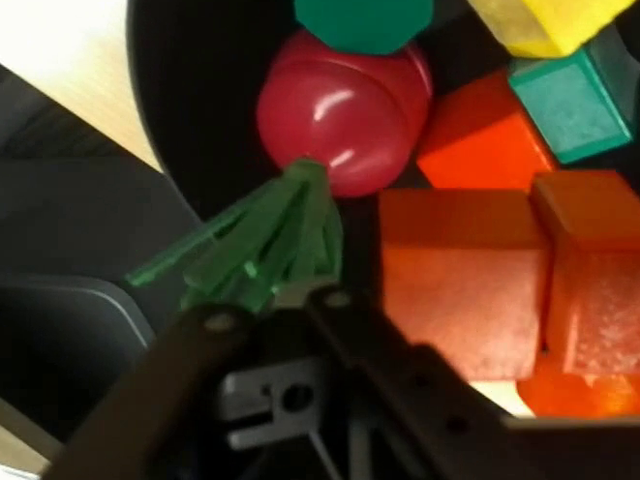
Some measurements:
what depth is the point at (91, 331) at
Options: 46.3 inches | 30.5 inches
46.3 inches
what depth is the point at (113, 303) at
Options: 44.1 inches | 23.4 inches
44.1 inches
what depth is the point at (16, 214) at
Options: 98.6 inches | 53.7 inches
53.7 inches
